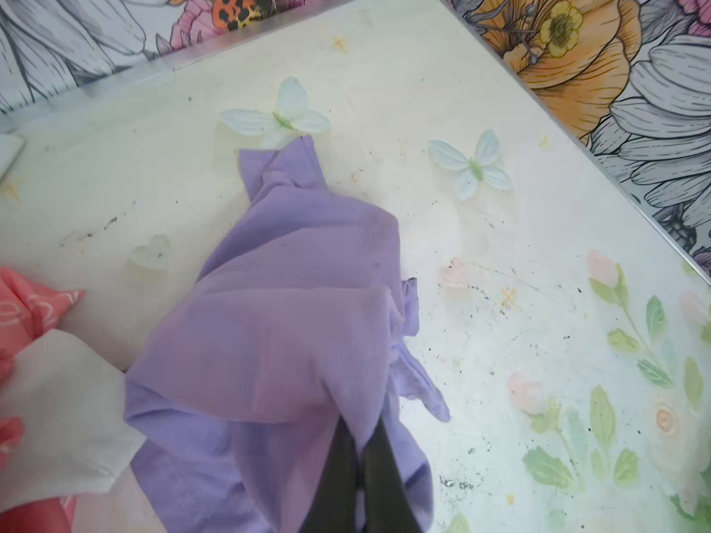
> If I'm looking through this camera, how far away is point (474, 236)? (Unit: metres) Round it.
0.34m
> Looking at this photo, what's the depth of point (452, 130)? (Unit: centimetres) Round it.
38cm
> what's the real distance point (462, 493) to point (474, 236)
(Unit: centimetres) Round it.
24cm
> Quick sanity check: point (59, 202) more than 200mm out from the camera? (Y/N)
Y
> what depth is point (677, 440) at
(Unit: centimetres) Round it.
32cm
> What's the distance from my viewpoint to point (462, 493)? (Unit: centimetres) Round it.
27cm
